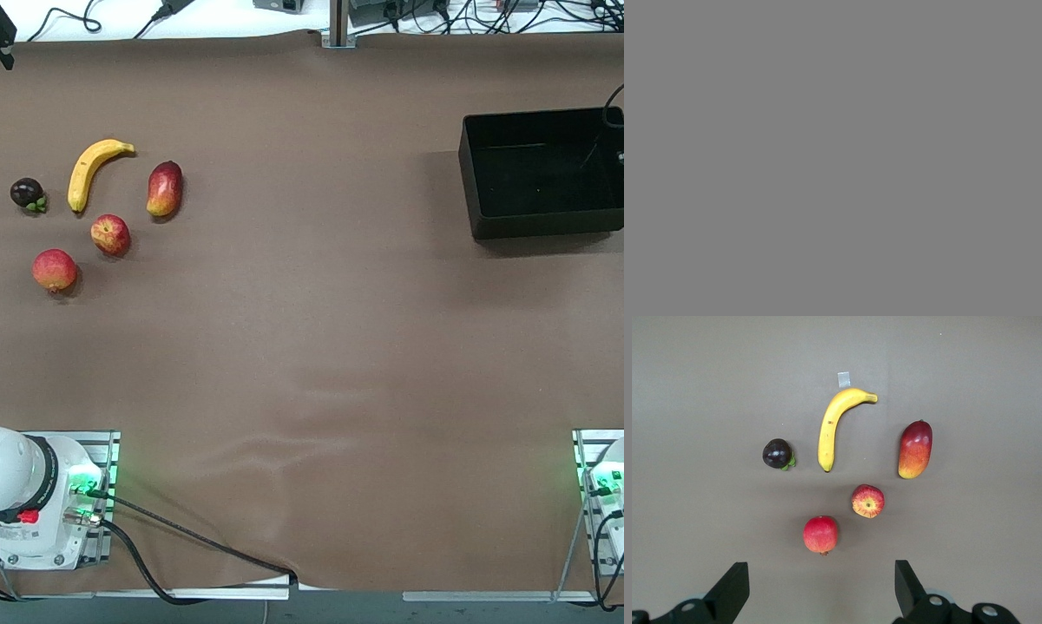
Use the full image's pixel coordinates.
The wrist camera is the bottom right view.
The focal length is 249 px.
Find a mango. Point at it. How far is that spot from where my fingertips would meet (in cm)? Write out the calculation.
Where the fingertips would meet: at (823, 566), depth ≈ 16.4 cm
Mango: at (914, 449), depth ≈ 49.0 cm
Ahead = object depth - fingertip depth = 49.0 - 16.4 = 32.6 cm
Right of the fingertips ≈ 16.0 cm
Down from the fingertips ≈ -10.9 cm
Total distance = √(ahead² + right² + down²) = √(32.6² + 16.0² + (-10.9)²) = 37.9 cm
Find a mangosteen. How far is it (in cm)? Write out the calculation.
Pixel: (777, 453)
Edge pixels: (777, 438), (777, 468)
Size in pixels = 468 - 438 = 30 px
Physical size ≈ 6.1 cm
Distance from the camera = focal length × physical size / size in pixels = 249 × 6.1 / 30 = 50.6 cm
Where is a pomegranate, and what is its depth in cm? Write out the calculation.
Pixel: (820, 534)
Edge pixels: (820, 516), (820, 553)
Size in pixels = 553 - 516 = 37 px
Physical size ≈ 8.0 cm
Distance from the camera = focal length × physical size / size in pixels = 249 × 8.0 / 37 = 53.8 cm
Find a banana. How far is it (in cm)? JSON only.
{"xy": [834, 424], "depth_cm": 50.6}
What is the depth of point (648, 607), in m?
0.643
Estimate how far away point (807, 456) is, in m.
0.557
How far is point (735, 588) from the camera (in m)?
0.131
